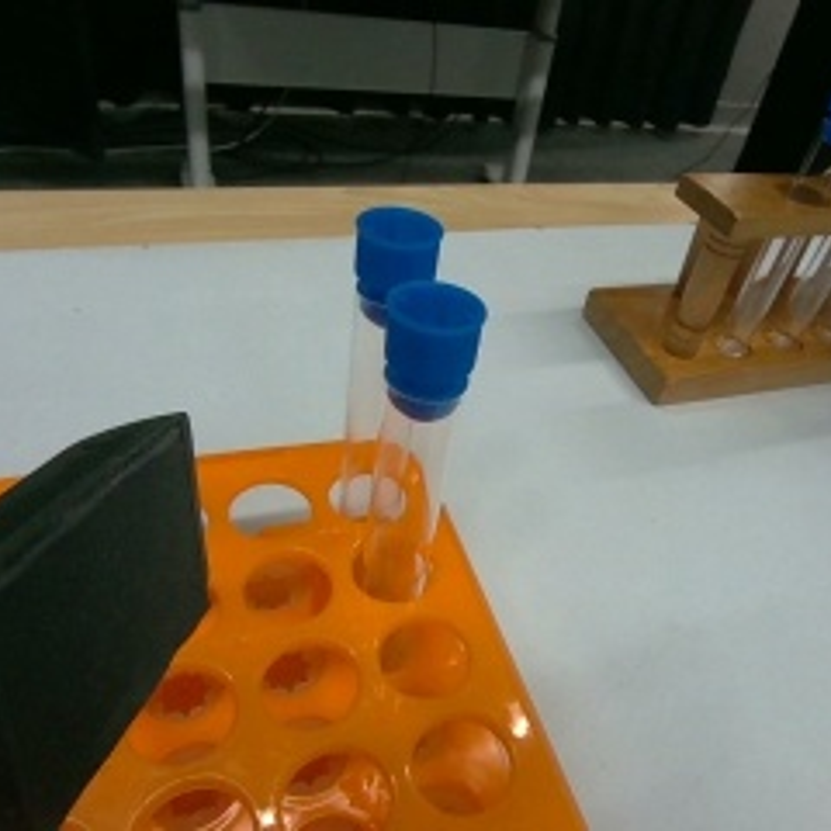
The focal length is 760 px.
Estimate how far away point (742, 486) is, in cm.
28.2
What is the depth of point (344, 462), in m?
0.173
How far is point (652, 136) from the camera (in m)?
2.547
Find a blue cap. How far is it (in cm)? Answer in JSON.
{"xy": [434, 309], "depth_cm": 12.5}
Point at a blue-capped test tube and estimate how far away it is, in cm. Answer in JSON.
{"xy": [399, 233], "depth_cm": 14.2}
